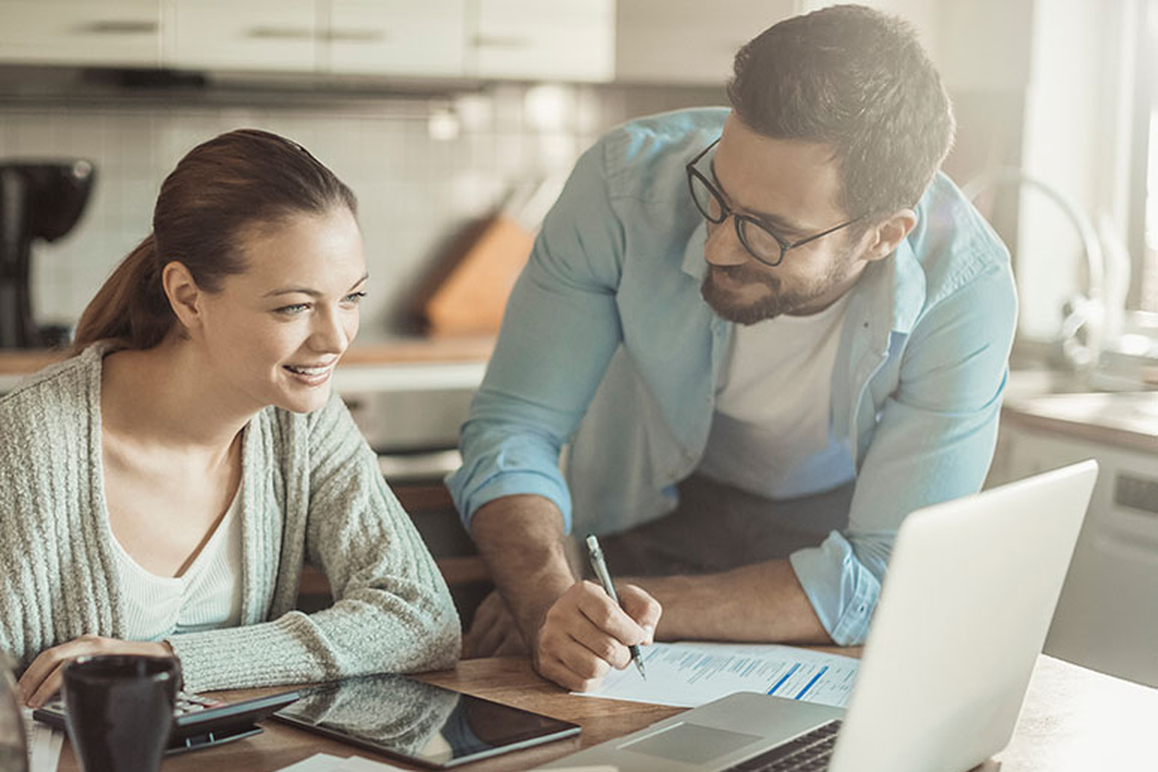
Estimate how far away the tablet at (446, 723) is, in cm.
122.6
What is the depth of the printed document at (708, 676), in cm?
140.9
